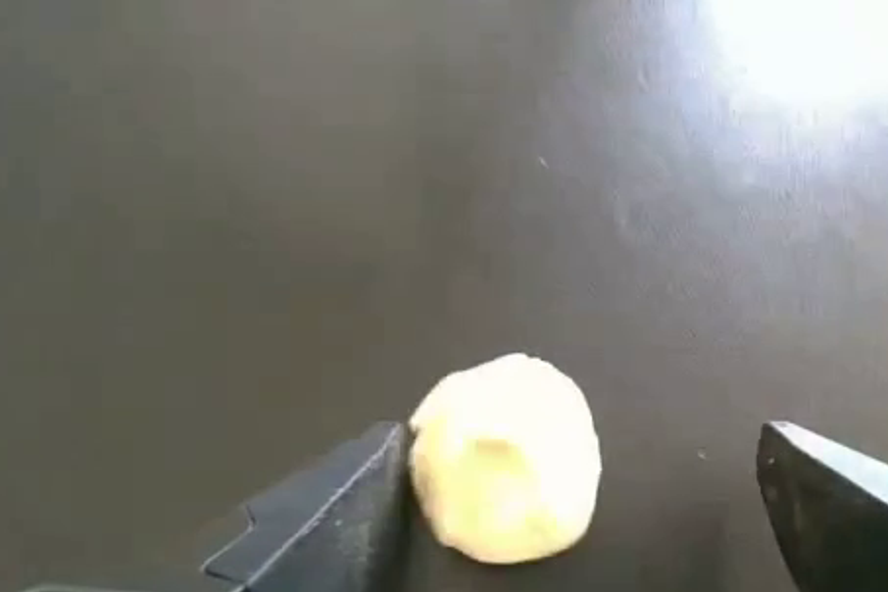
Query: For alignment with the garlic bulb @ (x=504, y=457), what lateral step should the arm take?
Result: left by 1.7 centimetres
